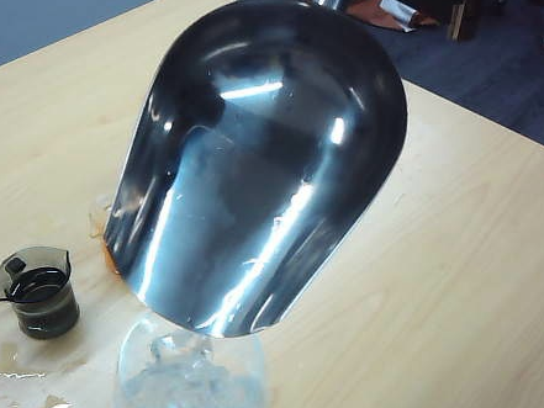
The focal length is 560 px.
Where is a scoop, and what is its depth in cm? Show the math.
Location: (202, 233)
Opposite edges: (149, 306), (343, 14)
Apparent size = sqrt((343 - 149)^2 + (306 - 14)^2) = 351 px
Physical size ≈ 16.4 cm
Distance = focal length * physical size / apparent size = 560 * 16.4 / 351 = 26.2 cm
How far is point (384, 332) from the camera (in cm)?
49.5
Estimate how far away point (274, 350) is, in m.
0.482
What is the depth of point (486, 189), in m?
0.617
